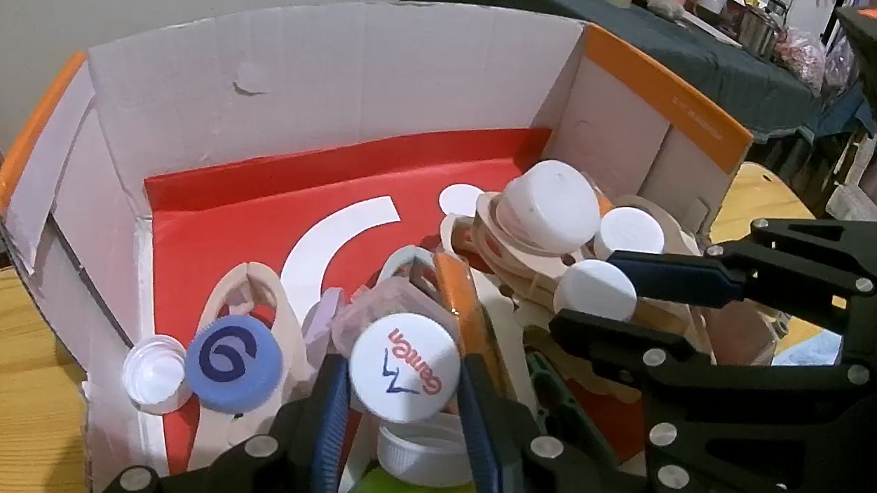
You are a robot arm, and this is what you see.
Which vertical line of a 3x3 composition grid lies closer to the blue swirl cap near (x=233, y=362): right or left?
left

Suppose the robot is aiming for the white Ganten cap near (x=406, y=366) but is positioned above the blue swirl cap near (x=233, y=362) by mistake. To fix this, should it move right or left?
right

